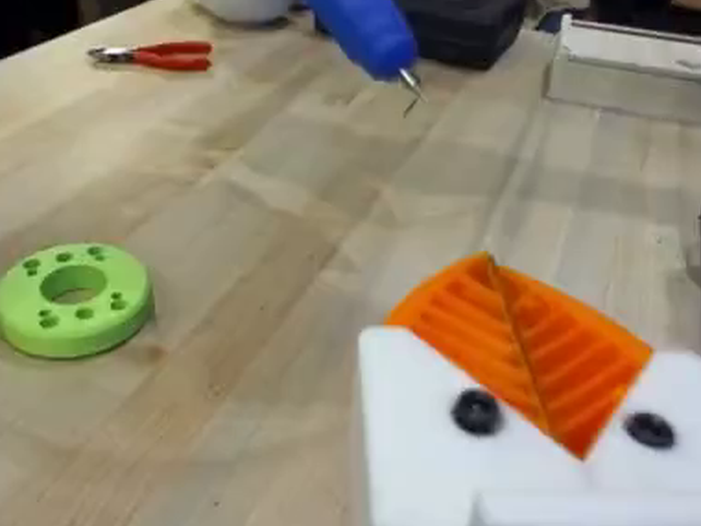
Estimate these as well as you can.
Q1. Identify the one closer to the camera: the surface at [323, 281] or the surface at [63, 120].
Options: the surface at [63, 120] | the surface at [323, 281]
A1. the surface at [323, 281]

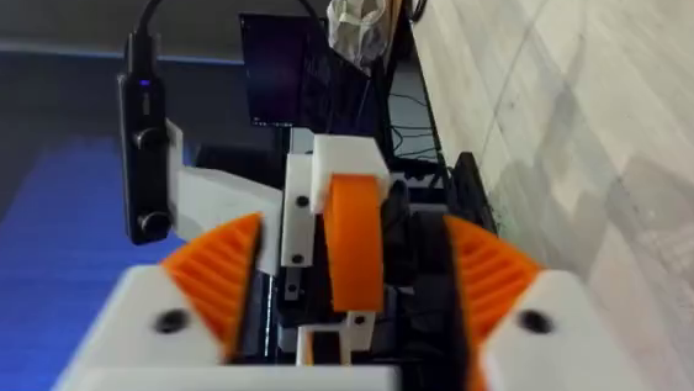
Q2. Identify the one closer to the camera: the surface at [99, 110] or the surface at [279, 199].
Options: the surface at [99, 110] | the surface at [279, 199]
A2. the surface at [279, 199]

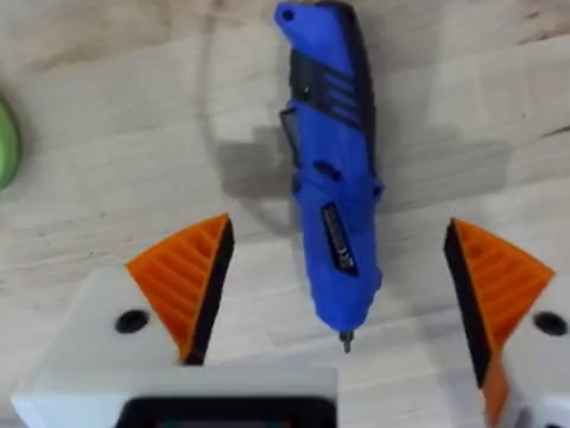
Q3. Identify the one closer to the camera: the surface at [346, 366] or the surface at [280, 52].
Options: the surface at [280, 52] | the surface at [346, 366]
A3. the surface at [280, 52]

